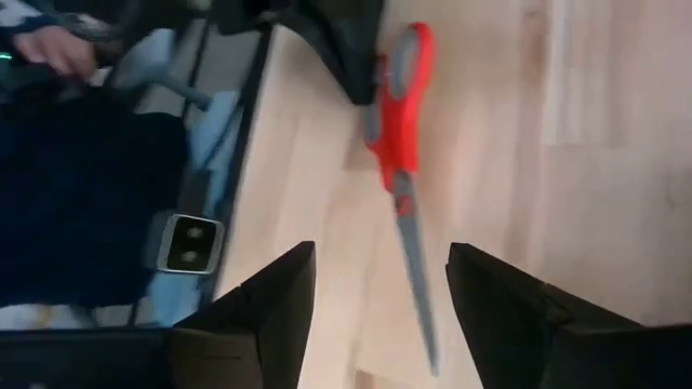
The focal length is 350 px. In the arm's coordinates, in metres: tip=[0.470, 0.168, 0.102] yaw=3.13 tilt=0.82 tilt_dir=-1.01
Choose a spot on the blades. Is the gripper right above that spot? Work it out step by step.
Blades: pixel (416, 292)
Where the gripper would land: (466, 278)
Gap right in the picture ≈ -0.030 m
Gap up in the picture ≈ -0.007 m
Picture right, in the arm's axes = (cos(yaw), sin(yaw)) = (cos(3.13), sin(3.13)) = (-1.000, 0.012)
Picture up, in the arm's axes = (-sin(yaw), cos(yaw)) = (-0.012, -1.000)
Move = gap right × picture right + gap up × picture up = -0.030 × (-1.000, 0.012) + (-0.007) × (-0.012, -1.000) = (0.030, 0.007) m
New position = tip + move = (0.470, 0.168) + (0.030, 0.007) = (0.500, 0.175) m
Length of the move = √(0.030² + 0.007²) = 0.031 m
Lined up (within 0.02 m)? 0.031 ≥ 0.02, so no
